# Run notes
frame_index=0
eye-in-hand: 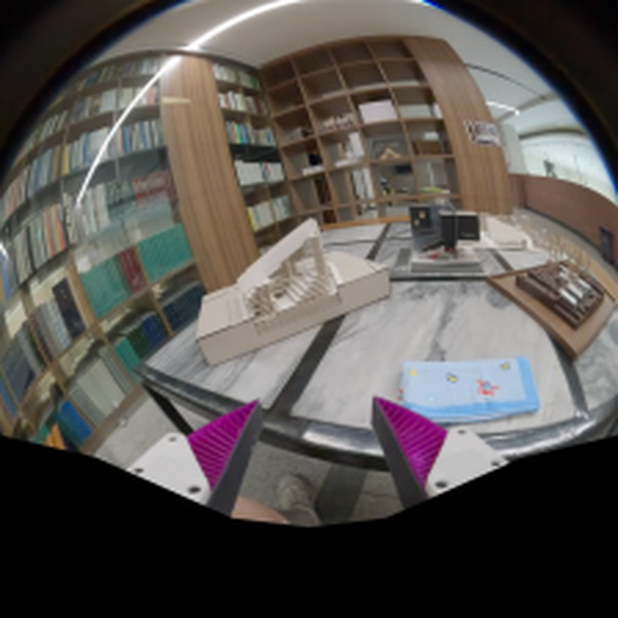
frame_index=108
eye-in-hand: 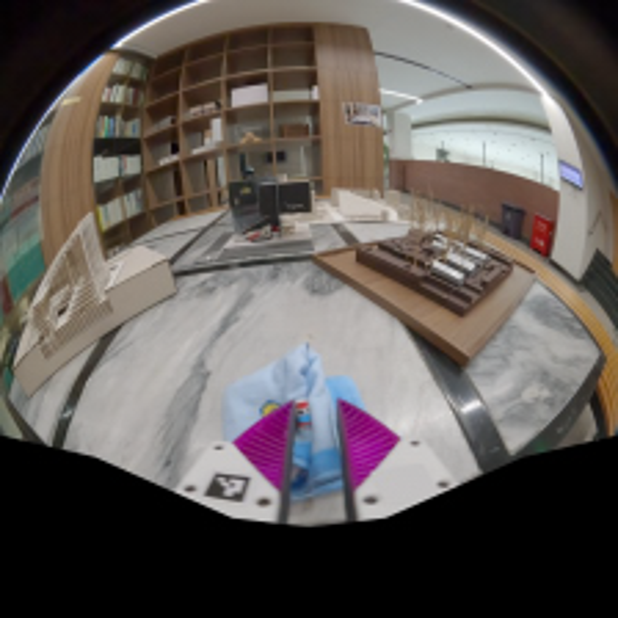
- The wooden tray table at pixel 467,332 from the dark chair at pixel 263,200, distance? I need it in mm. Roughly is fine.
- 635 mm
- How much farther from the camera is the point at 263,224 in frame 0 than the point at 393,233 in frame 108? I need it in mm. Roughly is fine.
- 1627 mm
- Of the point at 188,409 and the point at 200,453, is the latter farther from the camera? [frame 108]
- no
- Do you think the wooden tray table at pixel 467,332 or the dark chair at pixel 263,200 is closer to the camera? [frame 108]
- the wooden tray table
